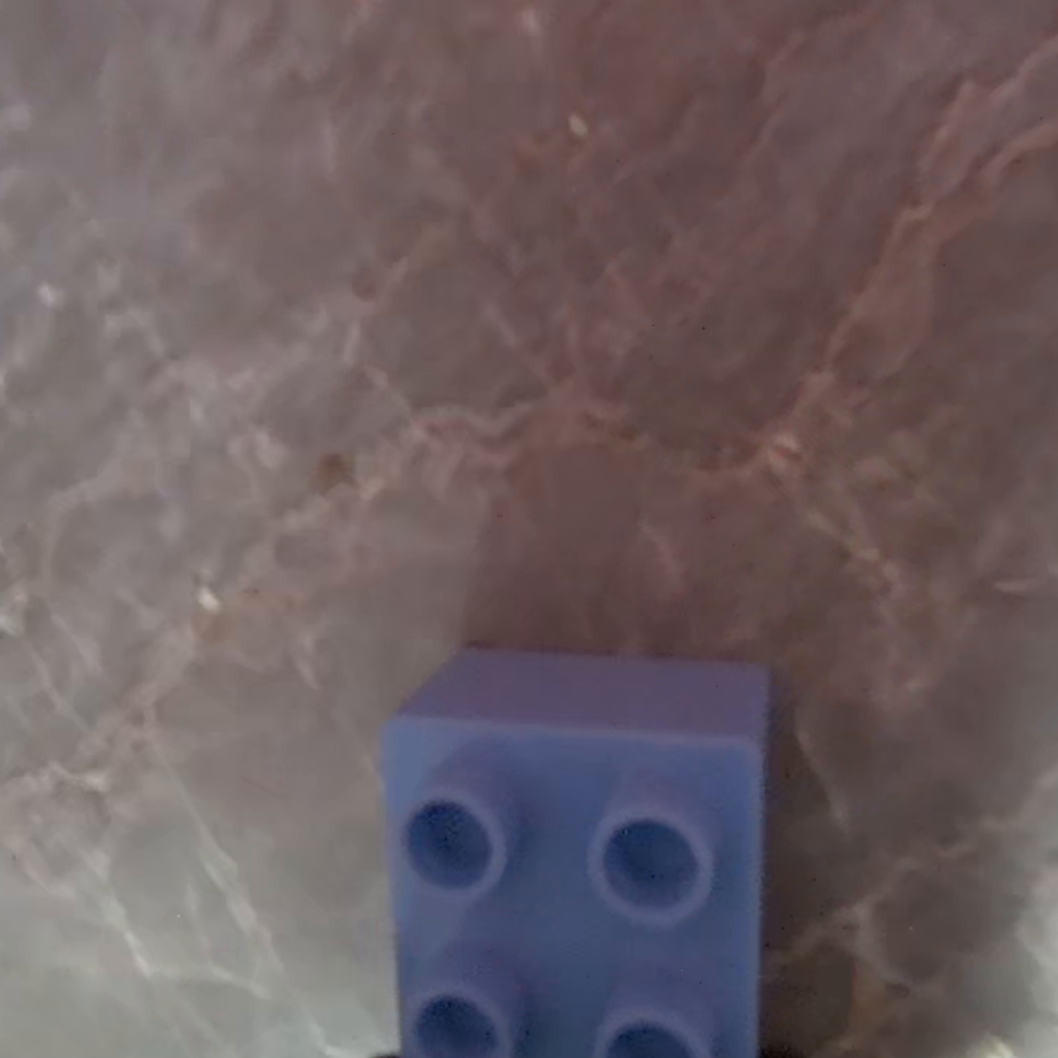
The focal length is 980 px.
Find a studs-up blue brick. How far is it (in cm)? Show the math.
Position in the image: (573, 777)
Edges: (402, 1047), (756, 1055)
Size in the image = sqrt((756 - 402)^2 + (1055 - 1047)^2) = 354 px
True size: about 2.9 cm
Depth = focal length * true size / size in the image = 980 * 2.9 / 354 = 8.0 cm
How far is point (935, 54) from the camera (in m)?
0.080
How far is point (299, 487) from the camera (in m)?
0.100
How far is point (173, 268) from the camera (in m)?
0.099
